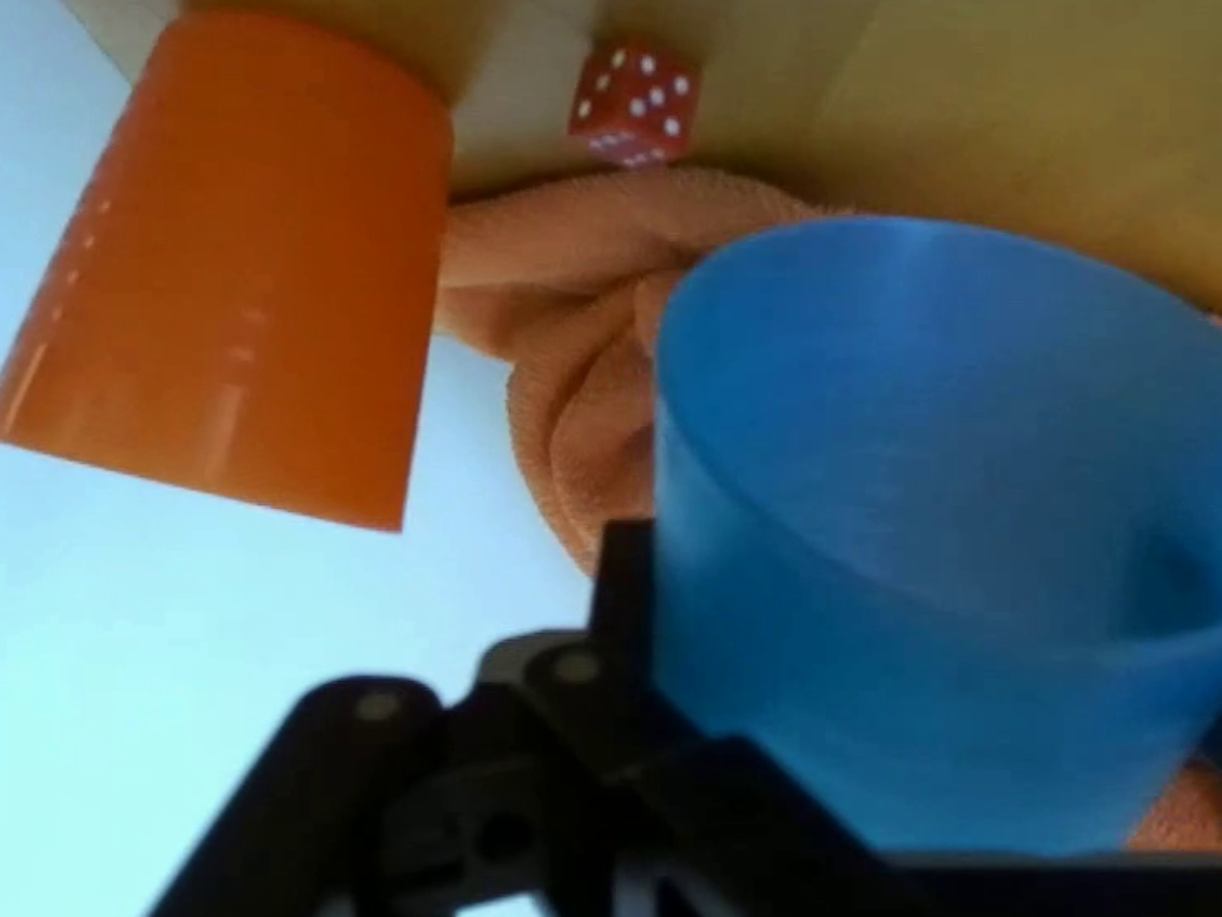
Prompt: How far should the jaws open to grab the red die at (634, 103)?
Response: The width of the red die at (634, 103) is 0.8 in.

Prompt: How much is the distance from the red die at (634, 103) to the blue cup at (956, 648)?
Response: Between the red die at (634, 103) and the blue cup at (956, 648), the distance is 4.6 in.

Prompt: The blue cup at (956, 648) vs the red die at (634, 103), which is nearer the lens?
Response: Checking the blue cup at (956, 648) against the red die at (634, 103), the one with less depth is the blue cup.

